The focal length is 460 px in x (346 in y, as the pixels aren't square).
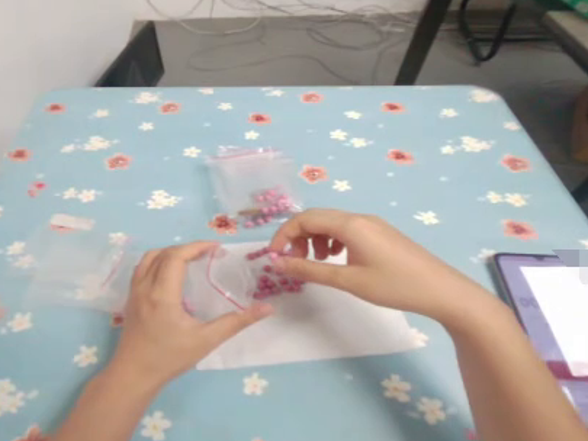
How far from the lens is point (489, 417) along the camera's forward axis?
12.12 inches

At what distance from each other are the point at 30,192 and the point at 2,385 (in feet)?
0.749

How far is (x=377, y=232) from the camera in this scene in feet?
1.011

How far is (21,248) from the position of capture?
1.387ft

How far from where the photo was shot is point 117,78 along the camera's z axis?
1.136 metres

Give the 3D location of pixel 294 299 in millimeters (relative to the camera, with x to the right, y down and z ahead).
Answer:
(-3, 84, 419)

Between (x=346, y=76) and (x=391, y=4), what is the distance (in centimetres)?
73.8

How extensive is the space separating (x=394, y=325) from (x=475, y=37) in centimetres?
202.2

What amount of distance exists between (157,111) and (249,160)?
0.170 m

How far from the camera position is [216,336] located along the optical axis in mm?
346

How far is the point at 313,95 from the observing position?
1.900 feet

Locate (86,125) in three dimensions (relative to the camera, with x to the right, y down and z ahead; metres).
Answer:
(-0.253, -0.150, 0.520)

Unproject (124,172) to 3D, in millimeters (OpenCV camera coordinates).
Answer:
(-186, -68, 487)

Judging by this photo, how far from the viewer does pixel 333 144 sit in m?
0.532

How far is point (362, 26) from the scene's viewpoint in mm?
1879

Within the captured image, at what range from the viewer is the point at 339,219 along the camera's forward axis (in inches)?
12.48
